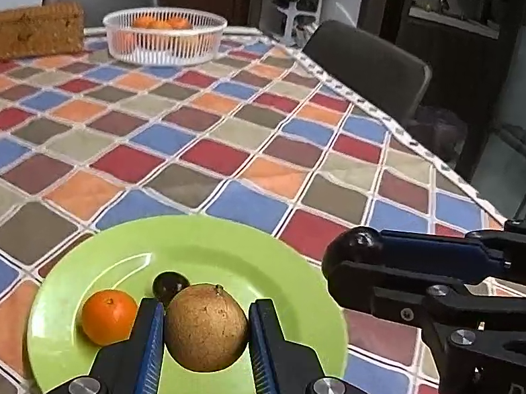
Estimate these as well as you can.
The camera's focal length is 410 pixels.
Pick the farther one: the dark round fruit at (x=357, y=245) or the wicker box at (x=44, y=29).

Farther: the wicker box

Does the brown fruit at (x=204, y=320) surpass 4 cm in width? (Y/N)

N.

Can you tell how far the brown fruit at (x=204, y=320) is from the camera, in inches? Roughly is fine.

I'd estimate 5 in.

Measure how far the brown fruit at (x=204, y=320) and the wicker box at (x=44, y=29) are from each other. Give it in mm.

Around 851 mm.

